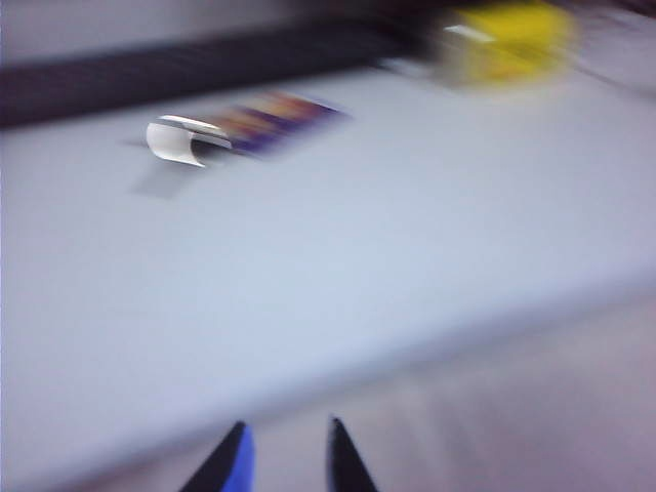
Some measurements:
Quick check: how far is point column 127, row 378 from point column 396, row 64, in inches? Return JSON. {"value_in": 15.5}
How far back from the lens is point column 98, row 343, in inches? Return JSON. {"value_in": 8.4}
What is the distance between the camera and point column 175, row 322, in inches? Return JSON. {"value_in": 8.8}
depth of point column 107, row 382
(Unit: inches) Return JSON. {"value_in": 7.8}
Can you estimate how far point column 98, row 343 is from point column 544, row 178, in inches? Return JSON. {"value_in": 10.9}
Distance from point column 24, row 41 to point column 175, row 322, in inches? Return JSON. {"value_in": 17.2}
Compare the depth of point column 544, row 178 and point column 396, row 64. Which is farther? Return JSON. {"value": "point column 396, row 64"}
Tell me the distance between the camera and point column 127, row 378. (Unit: inches) Return JSON. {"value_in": 7.9}
